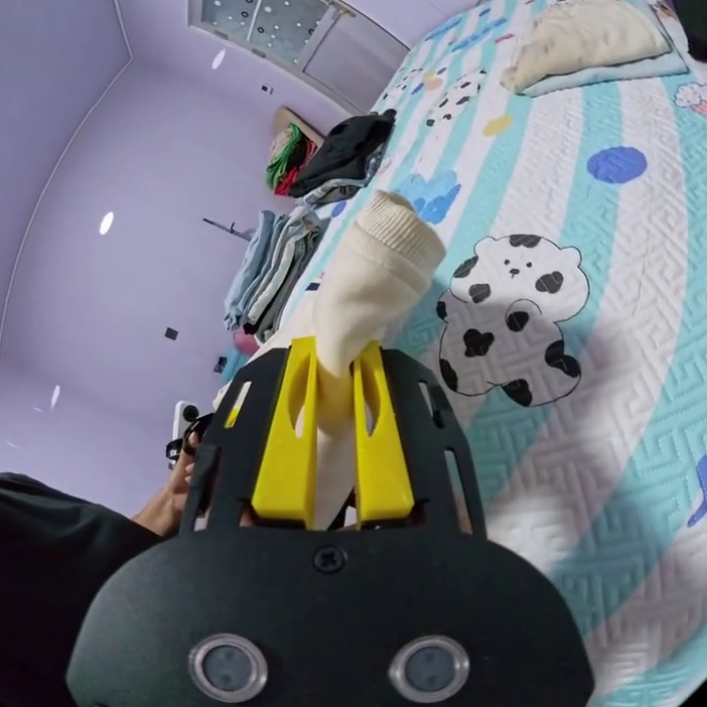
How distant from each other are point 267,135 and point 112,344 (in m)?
2.510

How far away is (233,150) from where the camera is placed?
205.8 centimetres

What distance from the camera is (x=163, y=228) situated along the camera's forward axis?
2.055m

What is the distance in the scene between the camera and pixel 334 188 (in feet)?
2.325

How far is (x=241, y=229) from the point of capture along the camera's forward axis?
2335 millimetres

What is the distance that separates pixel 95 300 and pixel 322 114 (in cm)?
261.8

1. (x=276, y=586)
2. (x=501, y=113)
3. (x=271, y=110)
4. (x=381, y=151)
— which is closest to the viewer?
(x=276, y=586)

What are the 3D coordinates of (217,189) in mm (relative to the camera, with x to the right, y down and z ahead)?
(-1224, -1479, 2133)

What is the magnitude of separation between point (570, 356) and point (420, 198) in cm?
37.6

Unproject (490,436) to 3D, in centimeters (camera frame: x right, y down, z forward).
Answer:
(11.5, 6.9, 21.7)

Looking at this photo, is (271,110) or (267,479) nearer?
(267,479)

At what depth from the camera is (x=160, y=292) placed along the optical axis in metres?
2.226

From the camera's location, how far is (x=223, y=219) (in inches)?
88.30

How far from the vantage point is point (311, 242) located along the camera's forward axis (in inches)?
29.76

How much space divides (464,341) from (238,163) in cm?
277.3

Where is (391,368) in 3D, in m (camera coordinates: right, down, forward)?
(0.013, 0.005, 0.101)

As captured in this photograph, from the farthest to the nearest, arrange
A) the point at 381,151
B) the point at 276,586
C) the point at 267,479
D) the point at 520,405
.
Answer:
the point at 381,151 > the point at 520,405 > the point at 267,479 > the point at 276,586

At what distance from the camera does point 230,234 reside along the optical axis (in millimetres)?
2308

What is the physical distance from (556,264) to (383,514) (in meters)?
0.265

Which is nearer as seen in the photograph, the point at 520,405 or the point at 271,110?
the point at 520,405

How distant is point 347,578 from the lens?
0.043 m

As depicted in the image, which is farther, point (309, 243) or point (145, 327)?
point (145, 327)

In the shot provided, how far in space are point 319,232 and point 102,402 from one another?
3.038 m
